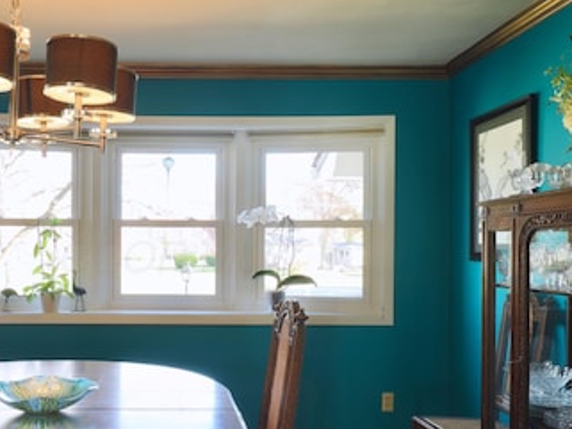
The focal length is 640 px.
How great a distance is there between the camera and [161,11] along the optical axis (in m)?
3.07

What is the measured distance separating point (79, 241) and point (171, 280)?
2.13 ft

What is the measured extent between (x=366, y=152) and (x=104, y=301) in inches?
76.3

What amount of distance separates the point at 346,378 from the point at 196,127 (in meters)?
1.82

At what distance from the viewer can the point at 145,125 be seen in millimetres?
3956

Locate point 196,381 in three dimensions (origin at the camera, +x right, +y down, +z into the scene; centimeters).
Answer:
(-35, 66, 247)

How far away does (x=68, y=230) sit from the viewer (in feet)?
13.0

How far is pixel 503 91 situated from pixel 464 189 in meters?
0.63

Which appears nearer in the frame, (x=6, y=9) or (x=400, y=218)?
(x=6, y=9)

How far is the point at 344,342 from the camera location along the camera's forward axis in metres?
4.05

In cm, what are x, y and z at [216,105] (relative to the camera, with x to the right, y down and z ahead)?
(-44, -67, 402)

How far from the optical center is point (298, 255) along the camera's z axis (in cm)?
420

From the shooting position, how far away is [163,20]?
3.19 meters

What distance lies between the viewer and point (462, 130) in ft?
13.4

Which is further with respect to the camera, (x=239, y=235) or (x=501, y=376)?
(x=239, y=235)

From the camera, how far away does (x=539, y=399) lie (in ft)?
8.35

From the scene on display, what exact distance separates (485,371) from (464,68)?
75.9 inches

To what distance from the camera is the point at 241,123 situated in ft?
13.3

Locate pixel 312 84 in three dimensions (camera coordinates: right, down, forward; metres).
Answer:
(0.15, -0.80, 4.12)

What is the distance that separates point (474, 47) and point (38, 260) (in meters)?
2.84

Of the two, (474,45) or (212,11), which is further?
(474,45)
